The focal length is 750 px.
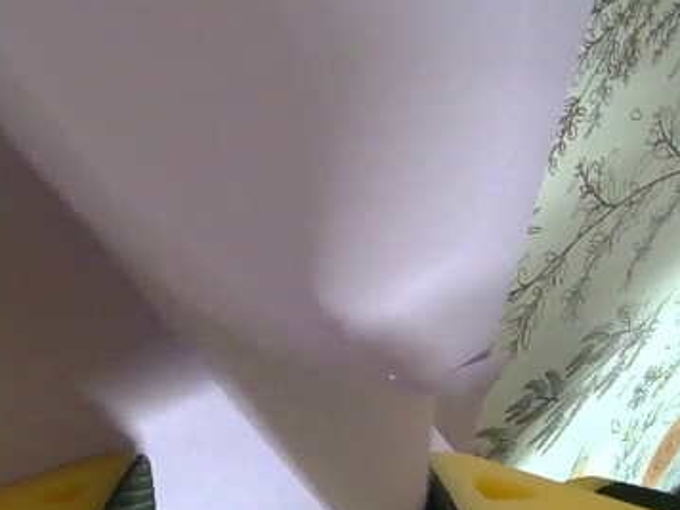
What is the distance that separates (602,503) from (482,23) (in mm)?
65

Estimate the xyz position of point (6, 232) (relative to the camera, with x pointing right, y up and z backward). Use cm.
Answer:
(-3.1, 0.2, -6.6)

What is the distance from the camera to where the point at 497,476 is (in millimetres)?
85

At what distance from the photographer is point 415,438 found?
141 millimetres

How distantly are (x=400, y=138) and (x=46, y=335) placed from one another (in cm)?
5.4

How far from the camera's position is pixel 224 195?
8.4 centimetres

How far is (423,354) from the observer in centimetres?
13.5

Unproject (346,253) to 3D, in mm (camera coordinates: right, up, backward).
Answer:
(1, 0, -106)

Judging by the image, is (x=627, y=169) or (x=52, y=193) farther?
(x=627, y=169)

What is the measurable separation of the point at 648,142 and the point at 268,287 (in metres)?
0.11

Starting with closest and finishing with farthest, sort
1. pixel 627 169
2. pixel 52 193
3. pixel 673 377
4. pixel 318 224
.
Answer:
pixel 52 193
pixel 318 224
pixel 627 169
pixel 673 377

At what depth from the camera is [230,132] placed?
0.265 feet

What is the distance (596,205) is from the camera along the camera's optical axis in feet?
0.55

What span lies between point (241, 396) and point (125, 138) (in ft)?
0.14

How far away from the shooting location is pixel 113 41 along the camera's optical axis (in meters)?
0.07

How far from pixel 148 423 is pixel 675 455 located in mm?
315

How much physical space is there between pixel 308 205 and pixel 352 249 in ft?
0.04

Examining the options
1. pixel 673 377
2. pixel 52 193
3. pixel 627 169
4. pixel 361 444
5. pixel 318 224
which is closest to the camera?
pixel 52 193

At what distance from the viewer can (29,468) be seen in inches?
3.16

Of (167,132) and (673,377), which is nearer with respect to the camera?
(167,132)

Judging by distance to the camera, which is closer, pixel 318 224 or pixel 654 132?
pixel 318 224

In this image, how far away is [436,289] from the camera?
0.13m

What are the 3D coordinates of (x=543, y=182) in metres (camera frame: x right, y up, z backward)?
(0.038, 0.014, -0.143)
